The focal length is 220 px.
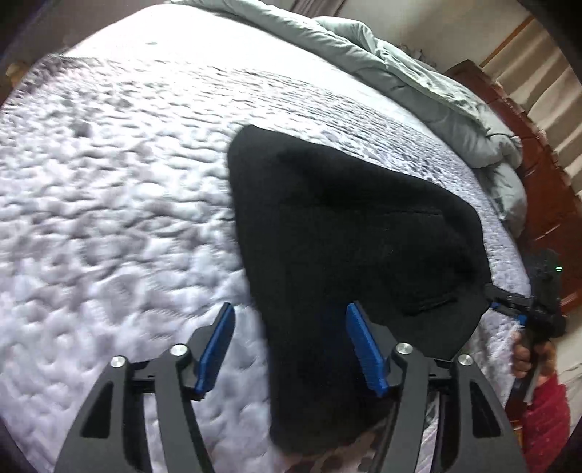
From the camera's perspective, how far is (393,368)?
0.218 ft

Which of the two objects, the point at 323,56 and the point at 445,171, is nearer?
the point at 445,171

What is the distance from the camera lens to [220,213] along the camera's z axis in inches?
6.22

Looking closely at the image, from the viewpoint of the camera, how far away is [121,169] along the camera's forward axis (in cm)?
13.3

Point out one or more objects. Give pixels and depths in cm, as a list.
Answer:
- white quilted bed cover (109, 218): 11.6 cm
- black pants (349, 255): 17.3 cm

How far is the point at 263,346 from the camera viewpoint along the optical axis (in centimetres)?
12.8

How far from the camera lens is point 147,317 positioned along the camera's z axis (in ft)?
0.346

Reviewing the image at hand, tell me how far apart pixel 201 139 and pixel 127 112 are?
0.102 m

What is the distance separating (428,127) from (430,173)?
43.7 cm

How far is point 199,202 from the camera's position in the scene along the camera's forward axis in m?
0.154

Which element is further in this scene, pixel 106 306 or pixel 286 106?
pixel 286 106

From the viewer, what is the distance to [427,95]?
0.558 metres

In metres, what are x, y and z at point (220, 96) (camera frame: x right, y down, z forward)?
(-0.091, -0.197, 0.233)

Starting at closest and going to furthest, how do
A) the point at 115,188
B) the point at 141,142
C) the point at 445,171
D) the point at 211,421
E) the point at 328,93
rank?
the point at 211,421 < the point at 115,188 < the point at 141,142 < the point at 328,93 < the point at 445,171

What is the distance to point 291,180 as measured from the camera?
0.175m

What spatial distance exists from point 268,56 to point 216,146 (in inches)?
17.64

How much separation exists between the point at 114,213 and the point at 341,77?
0.704m

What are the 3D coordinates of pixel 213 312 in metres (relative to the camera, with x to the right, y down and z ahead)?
(-0.047, 0.039, 0.126)
